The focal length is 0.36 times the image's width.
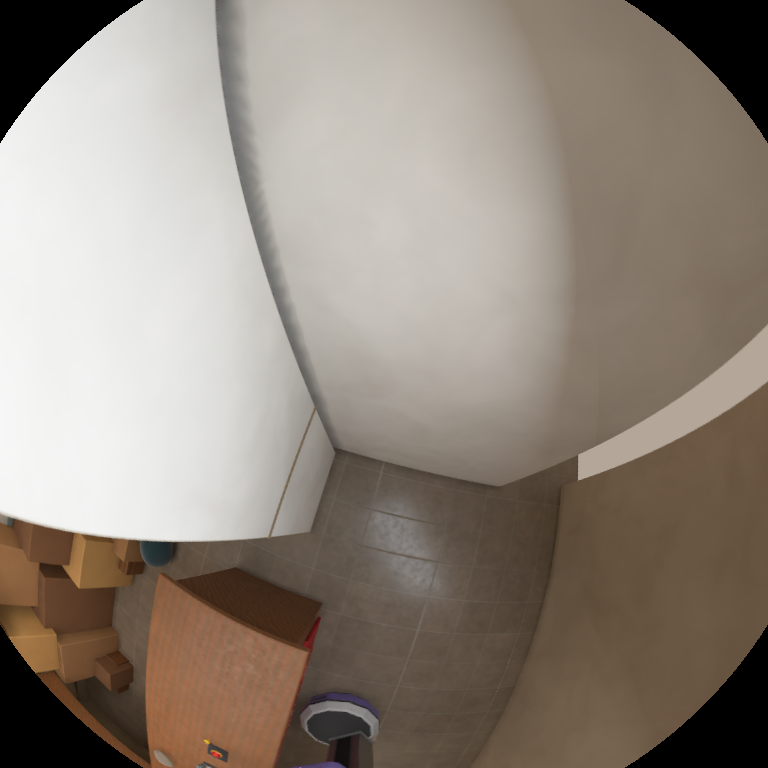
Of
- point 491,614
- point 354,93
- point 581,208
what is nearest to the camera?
point 354,93

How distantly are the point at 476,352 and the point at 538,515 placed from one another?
2.028 m

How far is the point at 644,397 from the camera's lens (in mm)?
643

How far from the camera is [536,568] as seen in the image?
5.562ft

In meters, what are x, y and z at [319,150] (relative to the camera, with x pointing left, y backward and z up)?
(0.116, -0.357, 0.422)

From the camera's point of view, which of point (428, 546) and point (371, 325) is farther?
point (428, 546)

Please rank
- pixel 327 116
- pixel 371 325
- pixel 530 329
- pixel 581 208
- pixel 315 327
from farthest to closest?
1. pixel 315 327
2. pixel 371 325
3. pixel 530 329
4. pixel 581 208
5. pixel 327 116

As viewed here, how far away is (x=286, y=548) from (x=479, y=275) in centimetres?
214.4

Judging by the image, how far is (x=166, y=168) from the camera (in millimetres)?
218

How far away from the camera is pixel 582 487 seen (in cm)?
174.1

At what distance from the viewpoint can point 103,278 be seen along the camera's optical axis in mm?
201

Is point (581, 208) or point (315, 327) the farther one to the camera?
point (315, 327)

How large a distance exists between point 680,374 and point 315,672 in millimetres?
2797

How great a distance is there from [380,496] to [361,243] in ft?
6.152

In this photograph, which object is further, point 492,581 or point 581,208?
point 492,581

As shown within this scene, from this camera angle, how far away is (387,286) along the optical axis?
62.4 cm

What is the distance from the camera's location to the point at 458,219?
0.430m

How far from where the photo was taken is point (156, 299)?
0.312 meters

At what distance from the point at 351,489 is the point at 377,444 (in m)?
0.532

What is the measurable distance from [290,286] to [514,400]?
2.697ft

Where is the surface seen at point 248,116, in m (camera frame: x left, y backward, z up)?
(0.254, -0.288, 0.502)

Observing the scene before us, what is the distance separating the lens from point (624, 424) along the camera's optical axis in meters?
0.810

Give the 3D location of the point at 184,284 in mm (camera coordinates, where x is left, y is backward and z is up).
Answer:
(345, -363, 172)
